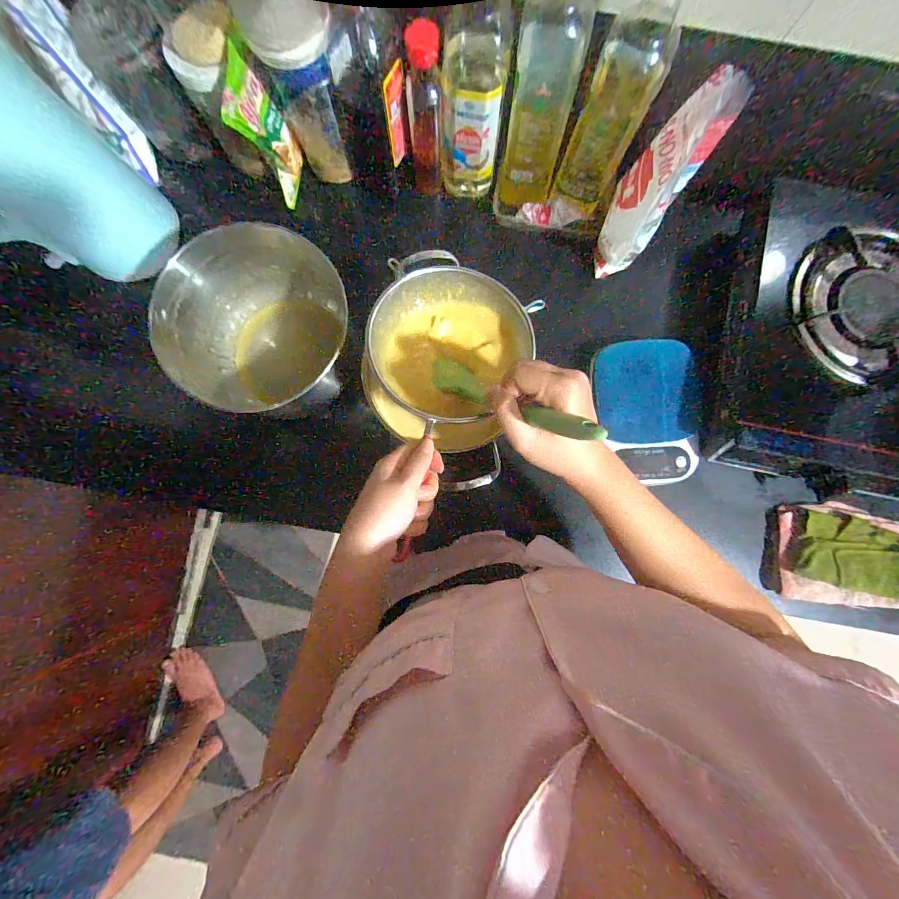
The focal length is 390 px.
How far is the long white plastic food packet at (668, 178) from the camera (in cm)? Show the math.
Opposite edges: (741, 69), (595, 278)
Real size ≈ 32.4 cm
Size in pixels = √((741 - 595)² + (278 - 69)²) = 255 px
Depth = focal length × real size / size in pixels = 390 × 32.4 / 255 = 49.6 cm
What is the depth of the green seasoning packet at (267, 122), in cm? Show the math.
Opposite edges: (228, 36), (293, 209)
Real size ≈ 24.8 cm
Size in pixels = √((293 - 228)² + (209 - 36)²) = 185 px
Depth = focal length × real size / size in pixels = 390 × 24.8 / 185 = 52.3 cm
